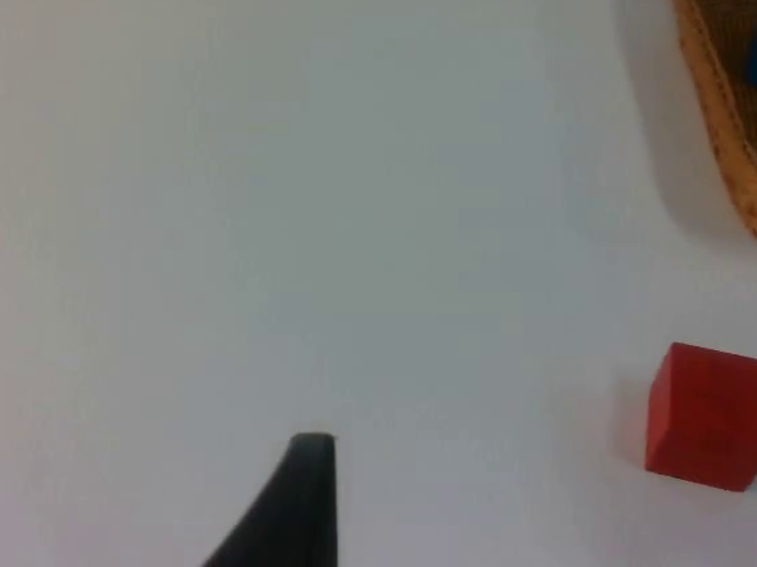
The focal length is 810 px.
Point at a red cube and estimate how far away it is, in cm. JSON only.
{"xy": [710, 416], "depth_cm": 38.6}
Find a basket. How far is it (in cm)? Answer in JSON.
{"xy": [723, 105], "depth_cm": 50.4}
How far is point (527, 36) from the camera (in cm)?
66.2
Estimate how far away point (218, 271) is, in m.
0.514
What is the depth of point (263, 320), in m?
0.488
